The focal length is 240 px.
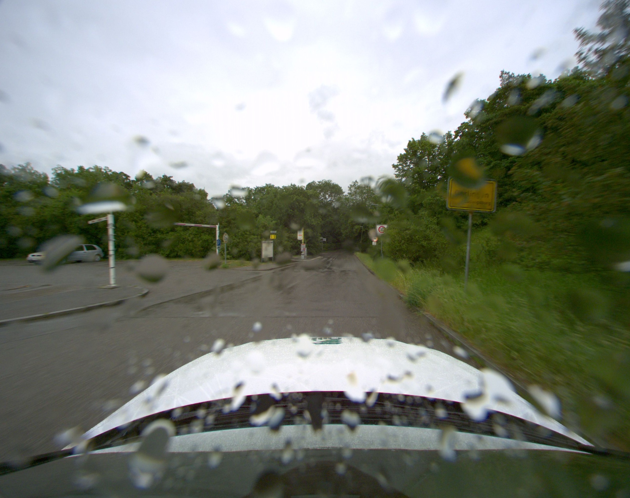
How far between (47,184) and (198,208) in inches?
548

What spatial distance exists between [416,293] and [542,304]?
113 inches

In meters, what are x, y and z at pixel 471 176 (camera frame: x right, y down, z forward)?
(3.45, -1.58, 5.35)

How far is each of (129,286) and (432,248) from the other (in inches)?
504

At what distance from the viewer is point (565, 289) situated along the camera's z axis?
5981 mm

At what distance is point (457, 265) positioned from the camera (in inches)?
421

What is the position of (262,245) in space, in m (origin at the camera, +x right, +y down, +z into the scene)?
(-5.66, -0.24, 23.36)

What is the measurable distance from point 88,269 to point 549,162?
19.4m

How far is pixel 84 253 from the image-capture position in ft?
58.3

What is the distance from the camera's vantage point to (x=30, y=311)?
16.6 ft

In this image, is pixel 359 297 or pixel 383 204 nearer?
pixel 359 297

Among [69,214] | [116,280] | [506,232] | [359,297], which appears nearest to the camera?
[506,232]

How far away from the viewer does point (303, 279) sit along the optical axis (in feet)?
37.7

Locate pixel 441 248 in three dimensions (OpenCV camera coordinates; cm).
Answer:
(516, 2, 999)

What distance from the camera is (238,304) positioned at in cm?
640

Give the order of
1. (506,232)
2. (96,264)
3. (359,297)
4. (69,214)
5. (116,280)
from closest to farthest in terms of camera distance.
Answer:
(506,232) → (359,297) → (116,280) → (96,264) → (69,214)

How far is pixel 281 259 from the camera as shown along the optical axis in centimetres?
2645

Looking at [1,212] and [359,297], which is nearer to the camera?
[359,297]

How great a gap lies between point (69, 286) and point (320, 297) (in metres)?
8.64

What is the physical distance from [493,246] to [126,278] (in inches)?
624

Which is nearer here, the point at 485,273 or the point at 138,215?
the point at 485,273

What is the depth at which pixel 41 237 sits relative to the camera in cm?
2125

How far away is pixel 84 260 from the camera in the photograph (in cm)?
1785
